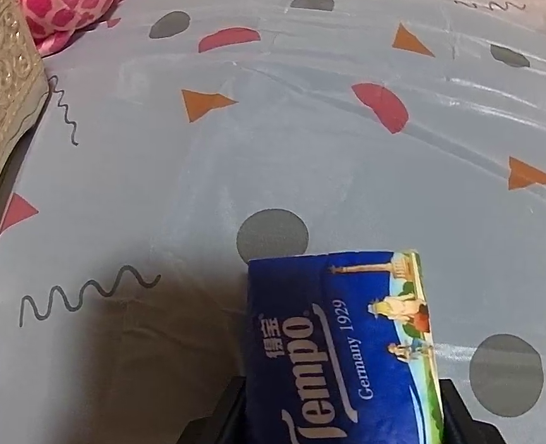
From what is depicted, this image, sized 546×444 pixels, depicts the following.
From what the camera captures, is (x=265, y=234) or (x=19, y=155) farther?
(x=19, y=155)

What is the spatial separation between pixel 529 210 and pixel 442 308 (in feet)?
0.219

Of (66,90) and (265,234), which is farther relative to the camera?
(66,90)

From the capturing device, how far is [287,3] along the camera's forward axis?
0.809ft

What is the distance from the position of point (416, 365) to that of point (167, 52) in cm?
22.4

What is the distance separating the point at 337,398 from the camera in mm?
87

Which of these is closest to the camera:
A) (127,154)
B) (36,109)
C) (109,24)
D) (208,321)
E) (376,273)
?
(376,273)

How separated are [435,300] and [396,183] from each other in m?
0.053

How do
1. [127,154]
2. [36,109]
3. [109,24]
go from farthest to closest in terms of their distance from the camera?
[109,24] → [36,109] → [127,154]

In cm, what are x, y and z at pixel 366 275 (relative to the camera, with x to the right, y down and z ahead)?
(2.6, 1.5, 10.5)

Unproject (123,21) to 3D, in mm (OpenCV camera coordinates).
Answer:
(-121, -157, 258)

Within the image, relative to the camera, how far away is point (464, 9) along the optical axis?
0.233m

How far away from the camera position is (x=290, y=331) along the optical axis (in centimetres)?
9.9

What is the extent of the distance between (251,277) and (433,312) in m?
0.064

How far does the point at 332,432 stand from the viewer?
0.082 meters

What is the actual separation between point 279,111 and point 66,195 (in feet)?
0.360

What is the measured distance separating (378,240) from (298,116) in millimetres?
75

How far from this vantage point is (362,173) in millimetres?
159

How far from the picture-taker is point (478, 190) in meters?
0.151

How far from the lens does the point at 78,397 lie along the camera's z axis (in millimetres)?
116

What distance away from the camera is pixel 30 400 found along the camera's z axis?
0.379 feet

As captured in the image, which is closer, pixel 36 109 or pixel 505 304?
pixel 505 304

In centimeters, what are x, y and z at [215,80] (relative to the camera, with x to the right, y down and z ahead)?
(-3.3, -7.8, 20.2)
